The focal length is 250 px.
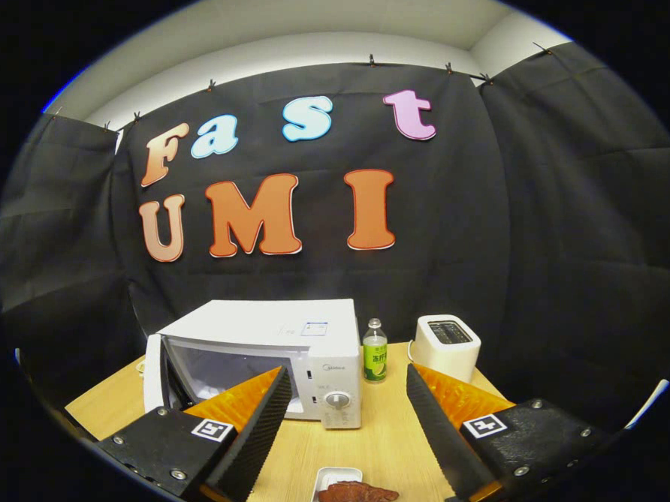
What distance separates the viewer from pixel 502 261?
31.61 inches

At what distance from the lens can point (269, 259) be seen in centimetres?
85.3

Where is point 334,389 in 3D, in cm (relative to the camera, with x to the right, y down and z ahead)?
(-0.3, 25.9, 33.6)

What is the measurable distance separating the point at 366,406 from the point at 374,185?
76.7 centimetres

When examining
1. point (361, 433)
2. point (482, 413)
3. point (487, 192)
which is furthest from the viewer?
point (487, 192)

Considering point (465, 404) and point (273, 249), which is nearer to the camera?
point (465, 404)

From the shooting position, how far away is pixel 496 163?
0.783 m

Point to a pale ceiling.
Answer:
(328, 25)

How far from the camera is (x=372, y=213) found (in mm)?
815

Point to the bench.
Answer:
[381,445]

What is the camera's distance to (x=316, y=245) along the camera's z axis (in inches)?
32.94

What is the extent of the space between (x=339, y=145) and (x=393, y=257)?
506 millimetres

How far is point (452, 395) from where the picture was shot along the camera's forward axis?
9.2 centimetres

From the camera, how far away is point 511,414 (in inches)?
2.12

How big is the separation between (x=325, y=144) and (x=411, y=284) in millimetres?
665

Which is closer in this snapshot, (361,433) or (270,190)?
(361,433)

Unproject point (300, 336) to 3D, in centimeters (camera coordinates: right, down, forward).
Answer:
(-6.4, 17.2, 39.9)

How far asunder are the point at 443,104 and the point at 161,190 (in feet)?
4.380

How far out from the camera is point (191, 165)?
84.0 cm
